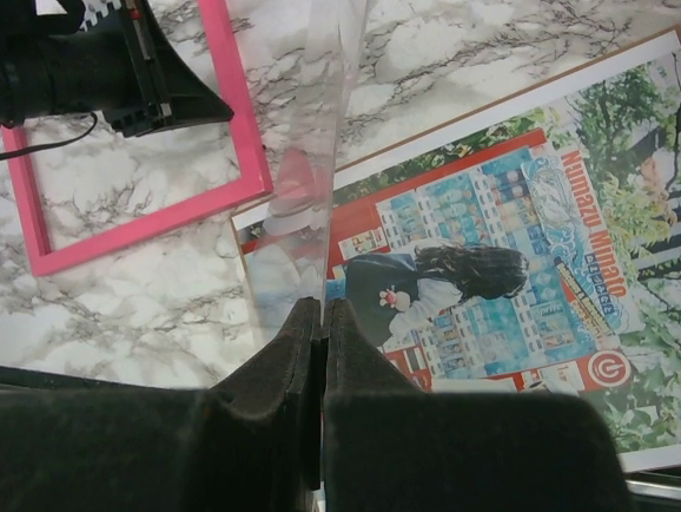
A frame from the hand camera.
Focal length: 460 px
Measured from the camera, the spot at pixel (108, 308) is 53.7 cm away.
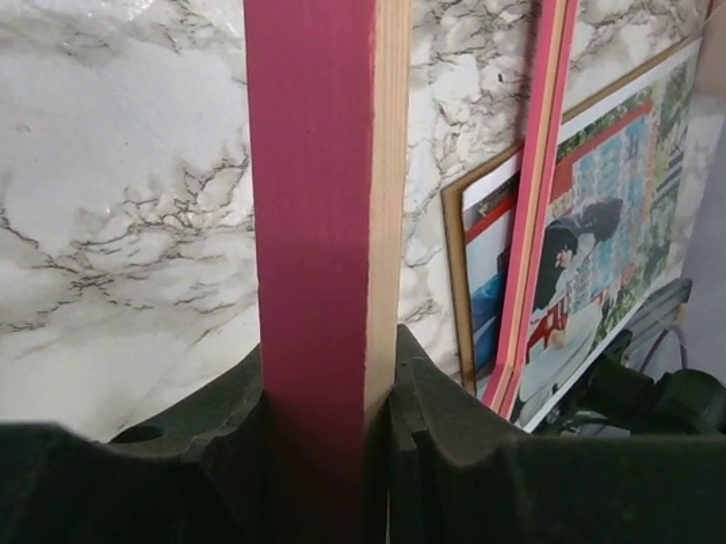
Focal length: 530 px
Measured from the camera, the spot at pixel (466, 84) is 31.7 cm away.
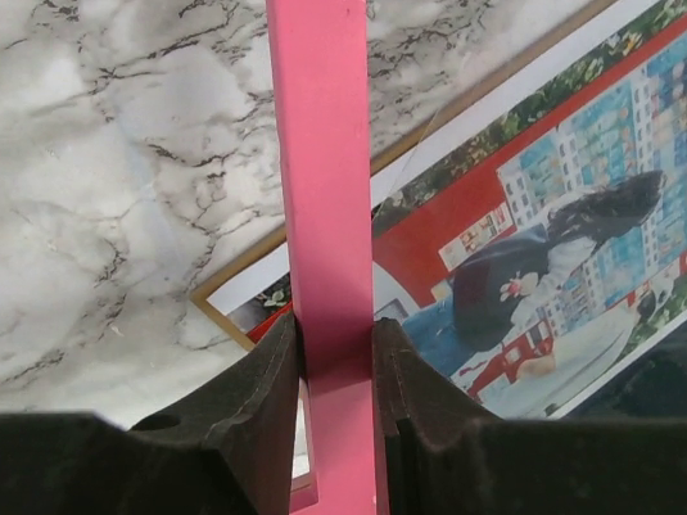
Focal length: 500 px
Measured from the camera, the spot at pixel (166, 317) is 22.1 cm away.
